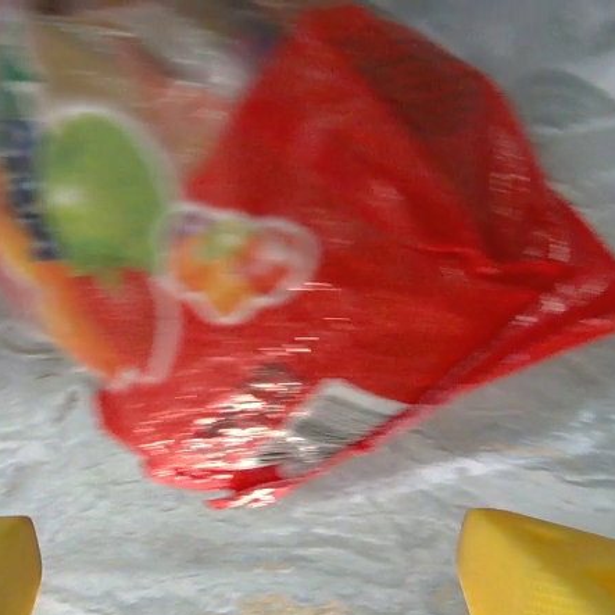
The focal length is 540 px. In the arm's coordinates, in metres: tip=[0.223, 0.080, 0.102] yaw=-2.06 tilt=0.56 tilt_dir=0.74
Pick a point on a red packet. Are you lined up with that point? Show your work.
Red packet: at (268, 264)
Going straight down, the gripper lands at: (332, 448)
Gap right in the image ≈ -0.006 m
Gap up in the image ≈ 0.045 m
Image right, in the arm's axes = (cos(yaw), sin(yaw)) = (cos(-2.06), sin(-2.06)) = (-0.470, -0.883)
Image up, in the arm's axes = (-sin(yaw), cos(yaw)) = (0.883, -0.470)
Move = gap right × image right + gap up × image up = -0.006 × (-0.470, -0.883) + 0.045 × (0.883, -0.470) = (0.043, -0.016) m
Goal = tip + move = (0.223, 0.080) + (0.043, -0.016) = (0.266, 0.064) m
Length of the move = √(0.043² + (-0.016)²) = 0.046 m
Lined up (within 0.02 m)? 0.046 ≥ 0.02, so no
